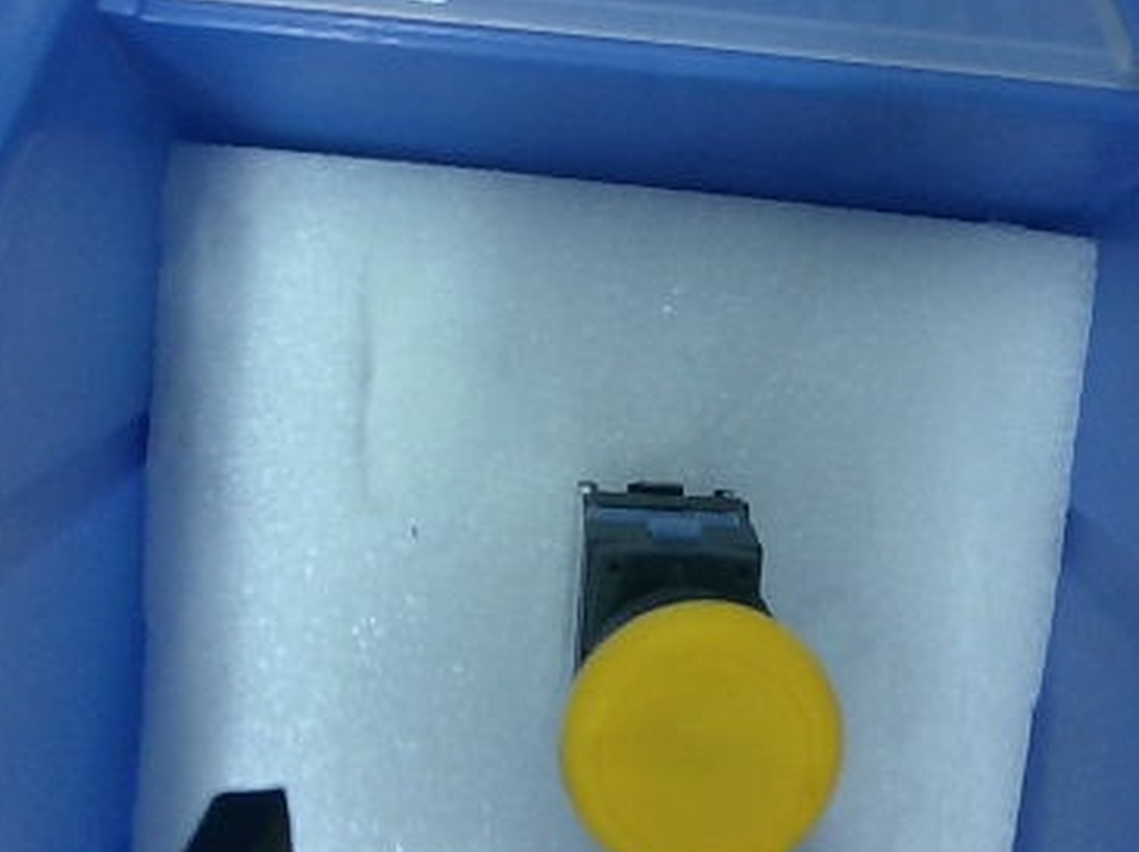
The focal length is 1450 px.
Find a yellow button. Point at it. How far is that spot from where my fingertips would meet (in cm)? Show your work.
Where the fingertips would meet: pixel (722, 818), depth ≈ 16.0 cm
Yellow button: pixel (703, 738), depth ≈ 19.2 cm
Ahead = object depth − fingertip depth = 19.2 − 16.0 = 3.2 cm
Right of the fingertips ≈ 0.0 cm
Down from the fingertips ≈ 0.1 cm
Distance = √(ahead² + right² + down²) = √(3.2² + 0.0² + 0.1²) = 3.2 cm
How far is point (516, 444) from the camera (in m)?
0.265
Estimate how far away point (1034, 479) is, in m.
0.268
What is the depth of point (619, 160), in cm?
25.8
